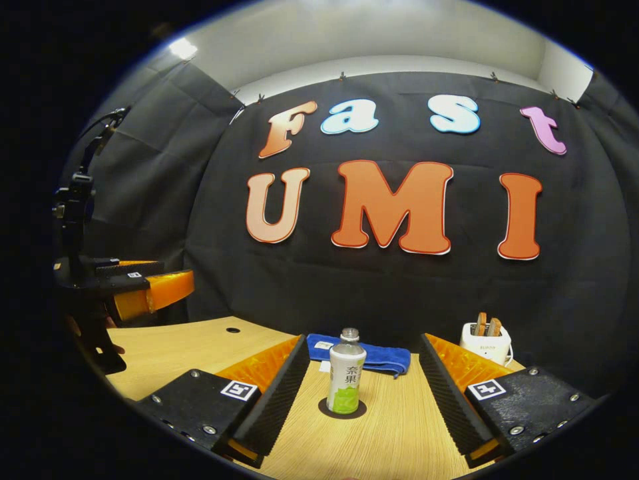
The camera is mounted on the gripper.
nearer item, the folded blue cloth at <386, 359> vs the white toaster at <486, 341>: the white toaster
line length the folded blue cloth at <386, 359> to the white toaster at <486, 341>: 283 mm
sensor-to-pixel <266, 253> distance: 778 mm
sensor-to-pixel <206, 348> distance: 503 mm
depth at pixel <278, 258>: 751 mm
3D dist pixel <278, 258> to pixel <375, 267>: 344 mm
